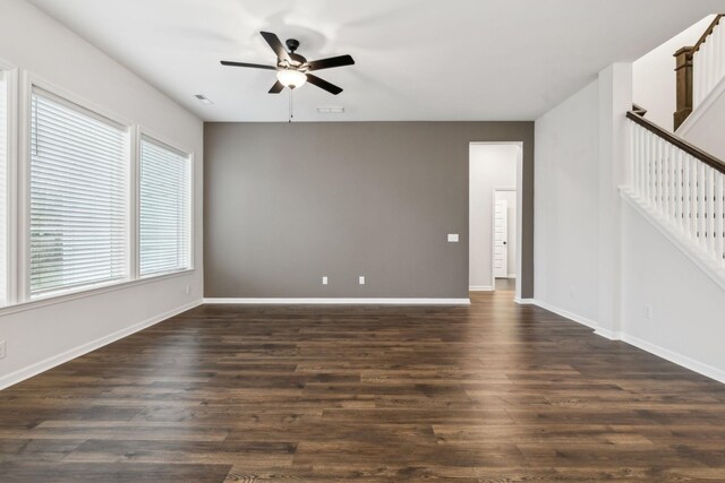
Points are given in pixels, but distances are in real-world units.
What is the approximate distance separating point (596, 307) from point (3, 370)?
5.78 m

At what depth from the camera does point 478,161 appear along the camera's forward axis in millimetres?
7641

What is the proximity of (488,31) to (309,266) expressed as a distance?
413cm

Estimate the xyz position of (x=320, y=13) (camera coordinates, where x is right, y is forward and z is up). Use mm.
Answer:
(-364, 2973, 1963)

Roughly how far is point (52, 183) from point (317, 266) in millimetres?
3574

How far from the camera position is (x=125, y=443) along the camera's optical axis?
188 centimetres

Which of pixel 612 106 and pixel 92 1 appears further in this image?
pixel 612 106

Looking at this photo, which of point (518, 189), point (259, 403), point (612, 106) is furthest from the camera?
point (518, 189)

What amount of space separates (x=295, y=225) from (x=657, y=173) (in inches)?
188

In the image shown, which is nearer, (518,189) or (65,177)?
(65,177)

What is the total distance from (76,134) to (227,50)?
5.45ft

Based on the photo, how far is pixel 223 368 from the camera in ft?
9.77

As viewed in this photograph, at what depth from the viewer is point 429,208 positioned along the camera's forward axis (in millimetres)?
5836

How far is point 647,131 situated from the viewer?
139 inches

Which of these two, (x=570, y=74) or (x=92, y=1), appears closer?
(x=92, y=1)

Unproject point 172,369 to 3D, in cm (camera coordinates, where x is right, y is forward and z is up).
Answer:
(-162, 295, -109)

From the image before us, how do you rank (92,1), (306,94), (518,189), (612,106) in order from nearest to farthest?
1. (92,1)
2. (612,106)
3. (306,94)
4. (518,189)

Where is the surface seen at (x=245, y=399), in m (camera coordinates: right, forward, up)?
(-0.81, 2.38, -1.09)

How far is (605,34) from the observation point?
3285 mm

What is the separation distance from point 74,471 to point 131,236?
2.99 m

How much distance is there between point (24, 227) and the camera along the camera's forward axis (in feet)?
9.04

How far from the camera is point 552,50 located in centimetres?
356

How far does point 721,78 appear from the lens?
3.97m
